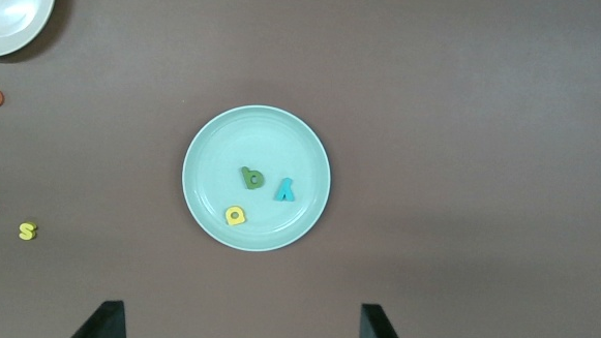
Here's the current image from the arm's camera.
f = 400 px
- planar fingertip move to the blue plate @ (266, 140): Right 1 cm; up 5 cm.
- fingertips to the blue plate @ (266, 140) along approach axis: 40 cm.
